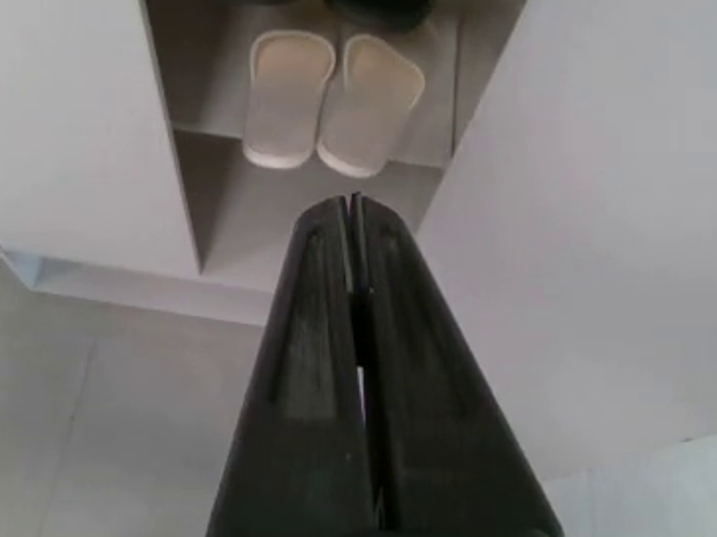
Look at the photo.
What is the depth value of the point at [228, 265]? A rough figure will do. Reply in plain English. Around 88cm.
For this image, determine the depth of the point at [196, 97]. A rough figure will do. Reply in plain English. Maybe 70cm.
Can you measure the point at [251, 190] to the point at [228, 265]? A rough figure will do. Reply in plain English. Around 12cm.
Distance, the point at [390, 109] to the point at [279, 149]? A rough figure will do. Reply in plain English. I get 13cm.
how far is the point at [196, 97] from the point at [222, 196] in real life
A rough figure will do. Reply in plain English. roughly 23cm
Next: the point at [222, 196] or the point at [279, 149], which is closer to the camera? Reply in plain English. The point at [279, 149].
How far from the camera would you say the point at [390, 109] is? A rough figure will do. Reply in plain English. Its depth is about 69cm.
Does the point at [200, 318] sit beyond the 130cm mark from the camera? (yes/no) No.
